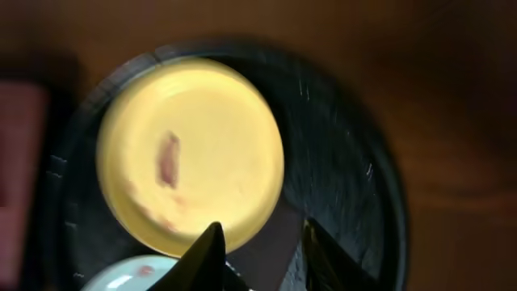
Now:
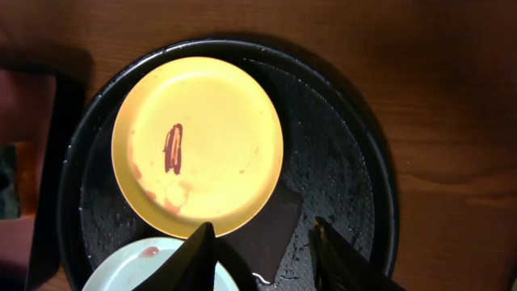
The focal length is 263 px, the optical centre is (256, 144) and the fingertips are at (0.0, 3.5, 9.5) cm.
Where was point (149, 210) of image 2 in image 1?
[143, 226]
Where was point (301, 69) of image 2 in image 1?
[303, 77]
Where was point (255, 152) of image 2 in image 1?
[255, 166]
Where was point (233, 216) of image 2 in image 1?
[230, 233]
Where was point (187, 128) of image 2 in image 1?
[184, 141]
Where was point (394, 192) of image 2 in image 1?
[404, 210]
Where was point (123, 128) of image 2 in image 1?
[115, 140]
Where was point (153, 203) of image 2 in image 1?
[146, 219]
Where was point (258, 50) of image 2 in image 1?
[259, 56]
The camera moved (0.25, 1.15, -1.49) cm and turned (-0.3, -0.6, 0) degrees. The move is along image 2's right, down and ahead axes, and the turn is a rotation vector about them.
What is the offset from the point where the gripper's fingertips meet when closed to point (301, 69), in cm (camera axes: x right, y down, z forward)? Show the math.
In image 1: (303, 77)
Lens distortion: small
Without the rotation = (303, 77) rotated by (0.3, 0.6, 0) degrees = (306, 75)
Shift in y = 75 - 69 = 6 px, too small to triangulate
Depth ~ 25.8 cm
Right of the camera = (x - centre x) * depth / focal length = (301 - 256) * 25.8 / 263 = 4.4 cm
Down from the camera = (y - centre y) * depth / focal length = (69 - 144) * 25.8 / 263 = -7.4 cm
From the fingertips = (right, down, depth) - fingertips = (4.4, -7.4, 25.8) - (0.0, 3.5, 9.5) = (4.4, -10.9, 16.3) cm
If I closed now, would that point be between the fingertips? no
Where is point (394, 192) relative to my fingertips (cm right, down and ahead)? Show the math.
In image 1: (404, 210)
Lens distortion: small
Without the rotation = (404, 210) rotated by (0.3, 0.6, 0) degrees = (407, 209)
Shift in y = 209 - 192 = 17 px
Pixels from centre = 209 - 144 = 65 px
Depth = (focal length * move down - pixels from centre * move ahead) / shift = (263 * 1.15 - 65 * (-1.49)) / 17 = (302.45 - (-96.85)) / 17 = 399.3 / 17 = 23.5 cm
Right of the camera ~ 12.5 cm
Down from the camera ~ 4.4 cm
From the fingertips = (right, down, depth) - fingertips = (12.5, 4.4, 23.5) - (0.0, 3.5, 9.5) = (12.5, 0.9, 14.0) cm
If I closed now, would that point be between the fingertips? no
